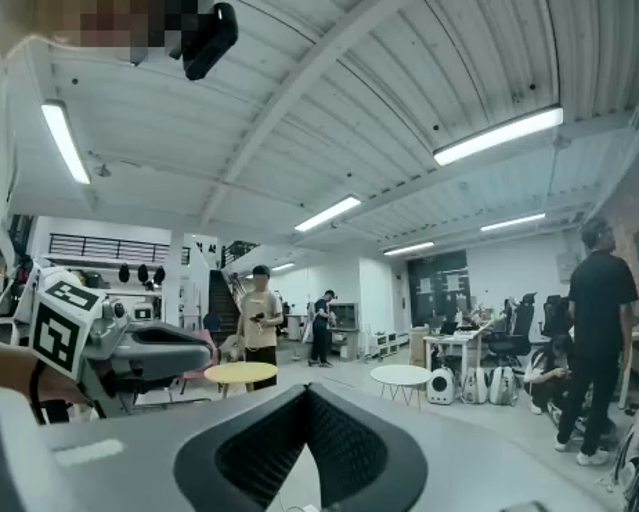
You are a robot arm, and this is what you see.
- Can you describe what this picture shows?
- It shows a bright workshop or office seen past dark gripper fingers, with several people, small round tables, desks and chairs under a ribbed white ceiling.
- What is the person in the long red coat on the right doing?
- The person standing on the right wears black, not a red coat.
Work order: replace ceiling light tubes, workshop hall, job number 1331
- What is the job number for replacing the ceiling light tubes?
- The job number is 1331.
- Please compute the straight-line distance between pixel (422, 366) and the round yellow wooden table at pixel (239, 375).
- approximately 2.4 metres
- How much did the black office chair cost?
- The photo can't tell us its price.
